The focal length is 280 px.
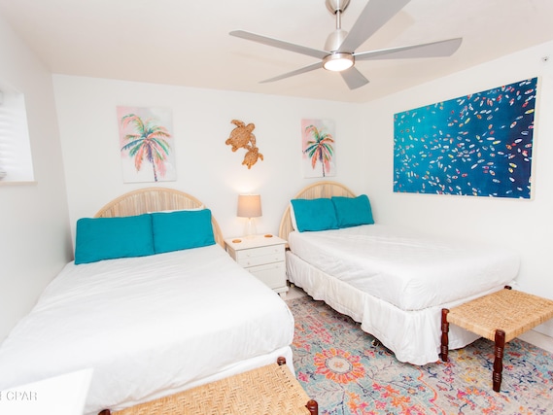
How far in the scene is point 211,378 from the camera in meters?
1.44

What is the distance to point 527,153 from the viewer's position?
229 centimetres

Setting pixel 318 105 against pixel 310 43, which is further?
pixel 318 105

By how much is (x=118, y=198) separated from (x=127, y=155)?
44cm

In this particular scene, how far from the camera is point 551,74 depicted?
215 cm

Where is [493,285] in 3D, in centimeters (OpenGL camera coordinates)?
(172, -62, -223)

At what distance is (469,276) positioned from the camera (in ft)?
6.78

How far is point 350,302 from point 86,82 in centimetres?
313

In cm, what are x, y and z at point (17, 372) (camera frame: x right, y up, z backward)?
(-102, -65, -113)

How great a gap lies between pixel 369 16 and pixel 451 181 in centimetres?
224

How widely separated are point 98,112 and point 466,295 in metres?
3.54

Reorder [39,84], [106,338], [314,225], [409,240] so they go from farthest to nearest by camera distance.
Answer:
[314,225] > [409,240] > [39,84] > [106,338]

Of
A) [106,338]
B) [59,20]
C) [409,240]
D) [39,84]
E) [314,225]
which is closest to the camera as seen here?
[106,338]

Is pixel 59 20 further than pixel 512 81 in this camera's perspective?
No

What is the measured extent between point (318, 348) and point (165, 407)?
4.12ft

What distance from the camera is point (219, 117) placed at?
3.19 metres

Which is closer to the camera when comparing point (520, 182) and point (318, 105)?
point (520, 182)

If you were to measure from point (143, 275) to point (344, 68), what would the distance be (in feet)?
6.28

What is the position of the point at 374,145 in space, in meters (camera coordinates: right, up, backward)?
(1.35, 0.86, -3.89)

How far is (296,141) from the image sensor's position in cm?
361

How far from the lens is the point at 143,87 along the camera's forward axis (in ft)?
9.41

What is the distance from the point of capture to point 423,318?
191 centimetres

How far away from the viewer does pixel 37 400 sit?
2.97ft
